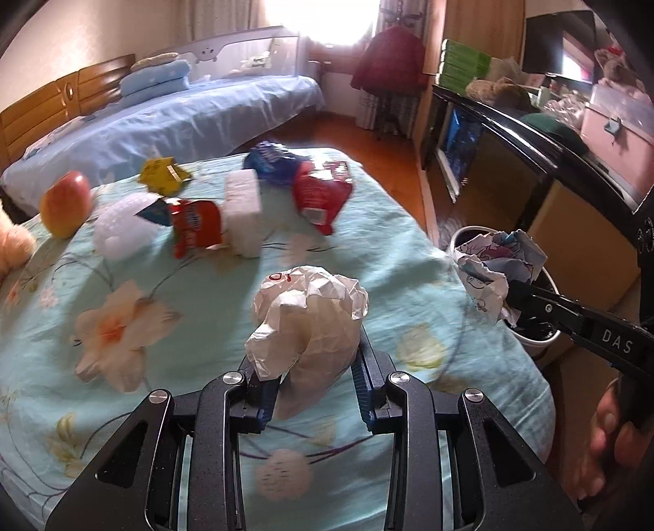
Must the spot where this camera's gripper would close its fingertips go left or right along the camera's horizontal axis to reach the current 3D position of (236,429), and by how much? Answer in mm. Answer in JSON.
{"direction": "left", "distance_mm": 24}

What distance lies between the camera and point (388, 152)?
5.864ft

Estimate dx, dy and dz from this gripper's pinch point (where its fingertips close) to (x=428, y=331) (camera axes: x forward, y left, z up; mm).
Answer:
(40, -84, -12)

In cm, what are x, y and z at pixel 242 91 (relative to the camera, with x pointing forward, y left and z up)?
(82.4, 29.6, 72.8)

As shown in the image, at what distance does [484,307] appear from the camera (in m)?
0.121

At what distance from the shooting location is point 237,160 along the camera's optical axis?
34.8cm

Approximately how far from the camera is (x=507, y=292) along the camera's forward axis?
0.383 feet

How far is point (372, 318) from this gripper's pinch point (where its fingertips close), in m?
0.066

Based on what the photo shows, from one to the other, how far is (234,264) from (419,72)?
2.167 metres

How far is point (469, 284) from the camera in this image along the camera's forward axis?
13.0 cm

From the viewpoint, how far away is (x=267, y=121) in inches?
39.62

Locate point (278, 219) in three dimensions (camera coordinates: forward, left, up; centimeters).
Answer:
(25.4, 3.7, 5.0)

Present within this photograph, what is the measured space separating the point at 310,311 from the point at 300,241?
152 millimetres

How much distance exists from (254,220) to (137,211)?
0.111m

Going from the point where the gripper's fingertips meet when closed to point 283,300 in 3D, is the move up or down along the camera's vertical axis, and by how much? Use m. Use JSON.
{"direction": "up", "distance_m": 0.024}

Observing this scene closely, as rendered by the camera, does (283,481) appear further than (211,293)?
No

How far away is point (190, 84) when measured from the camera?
1.516 m

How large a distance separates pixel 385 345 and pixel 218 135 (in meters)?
0.838

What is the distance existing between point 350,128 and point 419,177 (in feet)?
3.579

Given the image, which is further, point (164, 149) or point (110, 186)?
point (164, 149)

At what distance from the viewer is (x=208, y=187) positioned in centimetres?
29.4

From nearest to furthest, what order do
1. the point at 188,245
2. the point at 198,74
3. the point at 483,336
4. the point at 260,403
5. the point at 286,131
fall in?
the point at 260,403 < the point at 483,336 < the point at 188,245 < the point at 286,131 < the point at 198,74

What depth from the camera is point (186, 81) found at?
1.264 m

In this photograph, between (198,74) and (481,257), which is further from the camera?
(198,74)

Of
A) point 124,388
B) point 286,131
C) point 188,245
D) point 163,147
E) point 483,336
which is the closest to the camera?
point 124,388

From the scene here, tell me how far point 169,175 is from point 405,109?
246.5cm

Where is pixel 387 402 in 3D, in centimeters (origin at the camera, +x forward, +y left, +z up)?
(7.1, -2.4, -4.3)
